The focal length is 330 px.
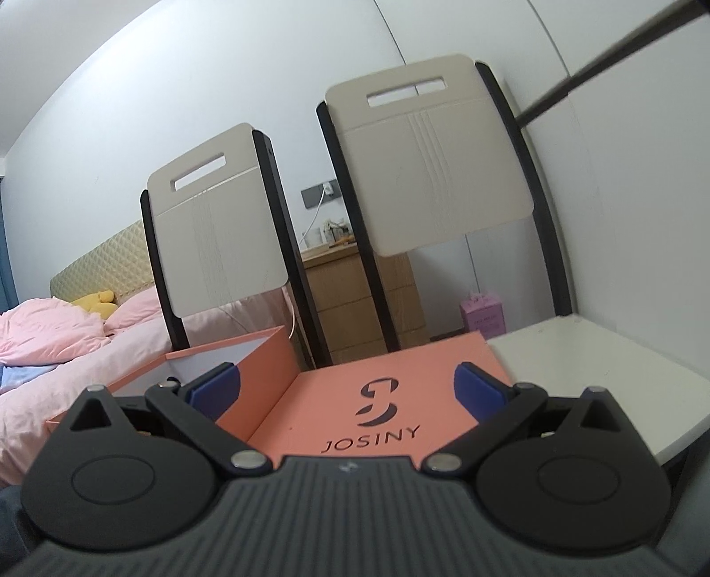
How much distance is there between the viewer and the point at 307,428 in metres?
0.341

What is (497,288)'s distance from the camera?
1.072 meters

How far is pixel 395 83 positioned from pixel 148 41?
197.5 centimetres

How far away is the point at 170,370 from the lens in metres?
0.601

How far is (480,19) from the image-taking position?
434mm

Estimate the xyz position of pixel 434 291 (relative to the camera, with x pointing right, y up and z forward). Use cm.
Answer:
(39.1, -2.2, 141.5)

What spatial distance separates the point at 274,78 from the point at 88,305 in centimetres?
153.3

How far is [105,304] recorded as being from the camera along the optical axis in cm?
142.0

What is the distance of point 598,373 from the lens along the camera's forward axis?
28.6 cm

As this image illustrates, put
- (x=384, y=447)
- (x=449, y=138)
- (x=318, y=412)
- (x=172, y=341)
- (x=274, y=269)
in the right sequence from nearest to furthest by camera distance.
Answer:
(x=384, y=447) < (x=318, y=412) < (x=449, y=138) < (x=274, y=269) < (x=172, y=341)

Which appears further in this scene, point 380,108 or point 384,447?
point 380,108

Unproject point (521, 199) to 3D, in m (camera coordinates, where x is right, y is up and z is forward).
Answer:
(0.292, 0.145, 0.480)

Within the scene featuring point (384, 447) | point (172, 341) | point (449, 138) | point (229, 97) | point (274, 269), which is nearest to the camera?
point (384, 447)

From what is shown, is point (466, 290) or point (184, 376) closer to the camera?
point (184, 376)

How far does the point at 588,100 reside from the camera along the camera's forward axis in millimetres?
270

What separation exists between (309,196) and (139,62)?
4.921 ft

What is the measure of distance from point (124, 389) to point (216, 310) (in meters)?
0.394

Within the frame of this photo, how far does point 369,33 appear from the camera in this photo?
48.52 inches

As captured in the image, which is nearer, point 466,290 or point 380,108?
point 380,108

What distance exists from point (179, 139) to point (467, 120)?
1500mm

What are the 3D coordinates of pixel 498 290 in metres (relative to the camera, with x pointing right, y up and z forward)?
(0.528, -0.013, 1.060)

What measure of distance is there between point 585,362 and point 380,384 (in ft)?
0.871

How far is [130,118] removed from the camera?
1457 millimetres
